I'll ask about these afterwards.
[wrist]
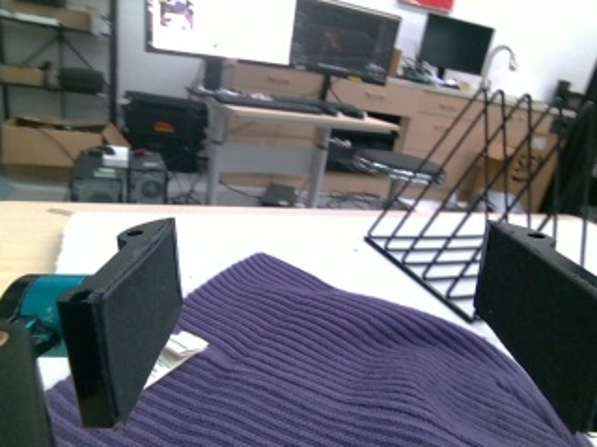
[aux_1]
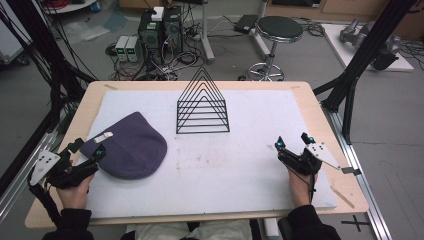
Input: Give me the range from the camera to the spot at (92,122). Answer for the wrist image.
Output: 266.1 centimeters
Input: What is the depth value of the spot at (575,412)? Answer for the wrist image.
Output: 7.3 centimeters
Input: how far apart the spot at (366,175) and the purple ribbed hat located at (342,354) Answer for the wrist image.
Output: 283.6 centimeters
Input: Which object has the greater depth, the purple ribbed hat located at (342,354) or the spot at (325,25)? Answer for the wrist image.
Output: The spot at (325,25)
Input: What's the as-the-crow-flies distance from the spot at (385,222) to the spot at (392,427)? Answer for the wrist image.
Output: 36.5 centimeters
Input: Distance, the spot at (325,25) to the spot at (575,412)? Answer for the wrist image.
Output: 204.7 centimeters
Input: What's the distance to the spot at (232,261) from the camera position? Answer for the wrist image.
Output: 35.7 centimeters
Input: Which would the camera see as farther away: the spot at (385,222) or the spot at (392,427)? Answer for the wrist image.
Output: The spot at (385,222)
